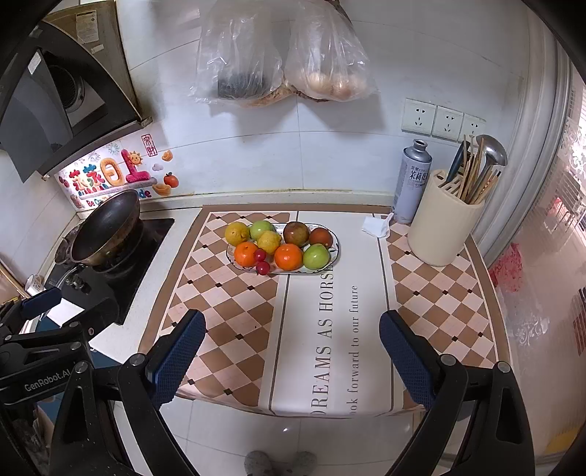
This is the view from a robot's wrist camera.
What's the distance from my viewpoint to the grey spray can near (412,181)? No need to be exact. -> 20 inches
Estimate the distance from the camera to the cream utensil holder near (441,223). No need to be exact. -> 16 inches
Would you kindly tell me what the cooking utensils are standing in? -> A cream-coloured holder
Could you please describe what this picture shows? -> Two black gripper arms reach toward a kitchen counter with a checkered mat, a plate of colourful round fruit, a can, a utensil holder and a dark pan on a stove.
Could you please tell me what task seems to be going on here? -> The robot seems to be getting ready to handle items on the kitchen counter.
How far away does the oval plate near (335,256) sit from the point where this was shot? No need to be exact. -> 20 inches
